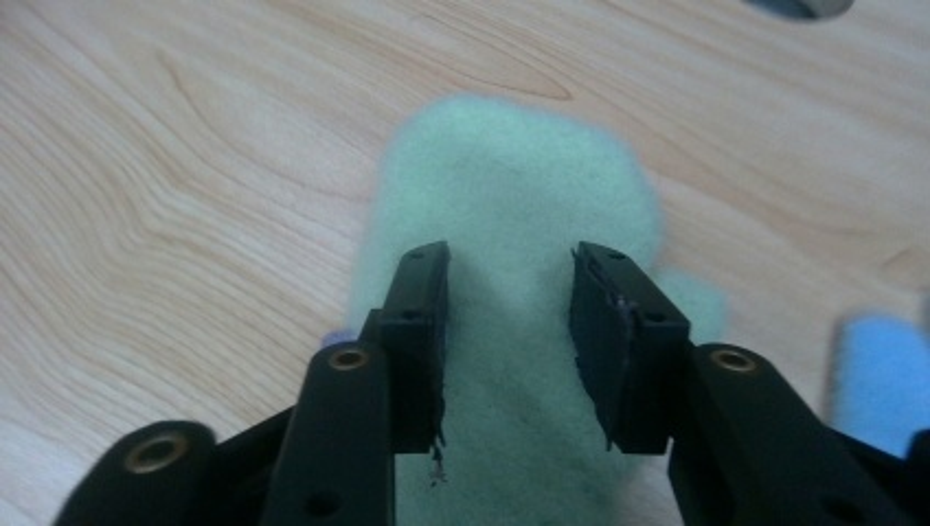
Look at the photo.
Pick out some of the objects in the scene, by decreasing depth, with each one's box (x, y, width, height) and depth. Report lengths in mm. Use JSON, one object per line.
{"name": "green felt mitten", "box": [349, 96, 375, 430], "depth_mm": 108}
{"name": "blue cloth", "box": [831, 313, 99, 143], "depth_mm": 108}

